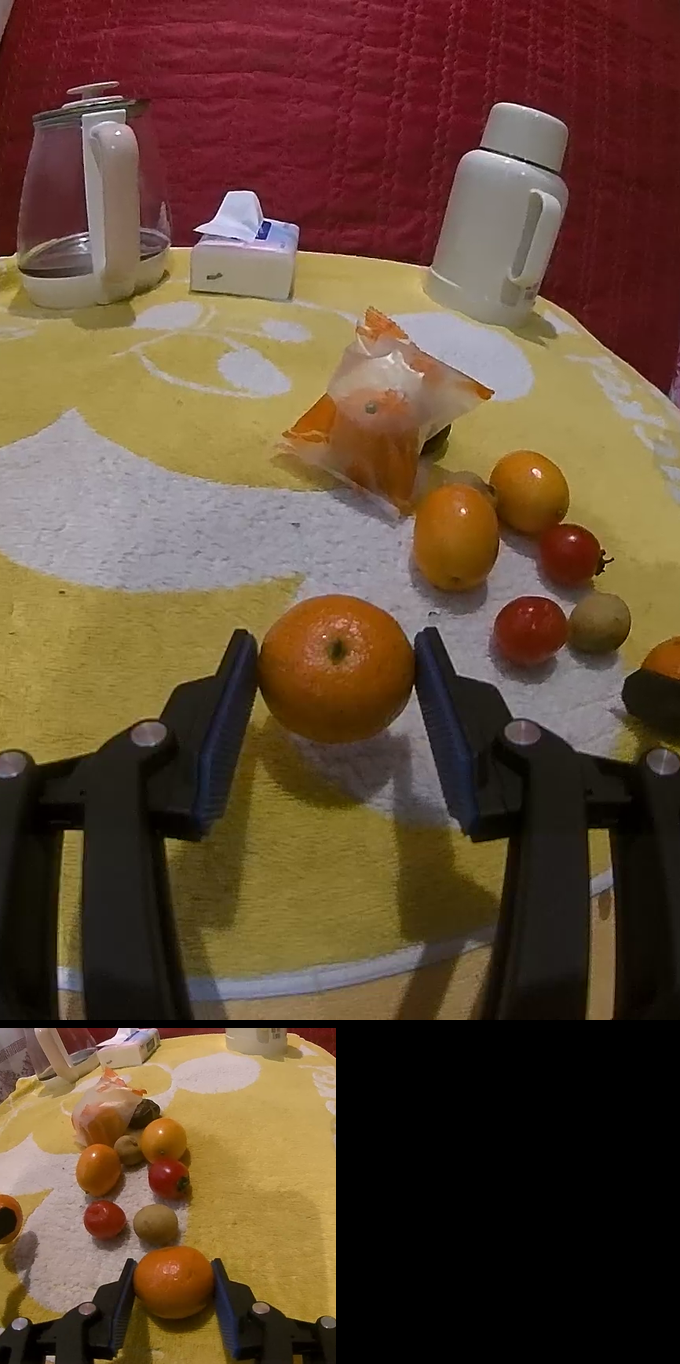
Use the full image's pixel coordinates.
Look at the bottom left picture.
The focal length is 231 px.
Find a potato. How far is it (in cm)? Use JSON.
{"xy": [155, 1223], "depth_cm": 13.7}
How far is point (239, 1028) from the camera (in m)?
0.31
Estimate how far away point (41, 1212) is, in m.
0.19
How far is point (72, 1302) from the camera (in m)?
0.13
